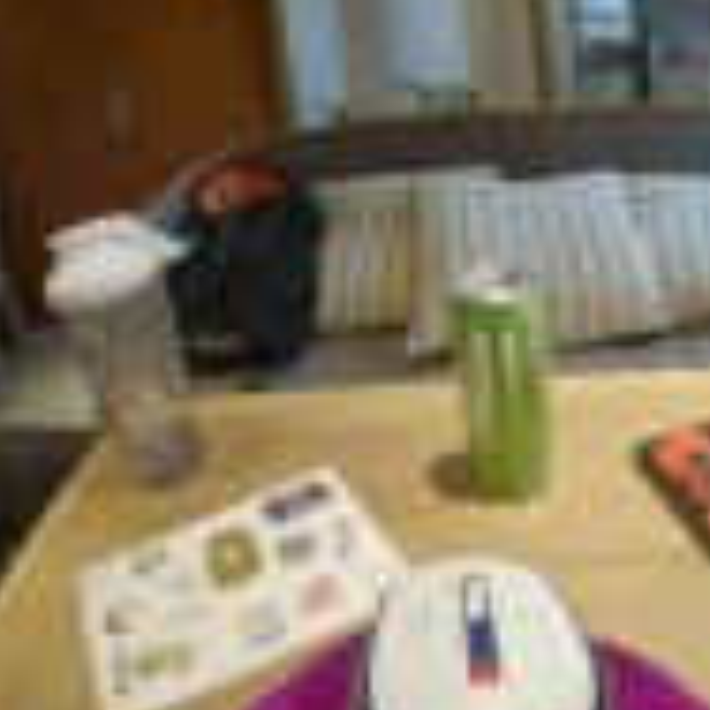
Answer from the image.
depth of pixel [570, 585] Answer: Approx. 359 mm
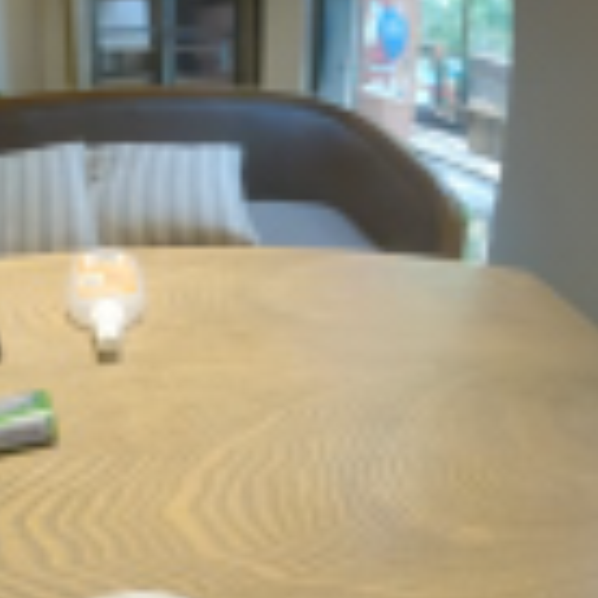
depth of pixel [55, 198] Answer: Approx. 1109 mm
